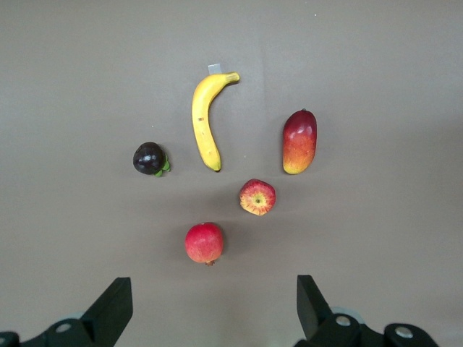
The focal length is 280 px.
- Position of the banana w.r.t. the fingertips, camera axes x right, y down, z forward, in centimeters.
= (-3.3, -22.7, 35.0)
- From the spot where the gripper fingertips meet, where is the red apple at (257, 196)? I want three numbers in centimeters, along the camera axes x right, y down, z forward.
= (5.5, -2.4, 35.9)
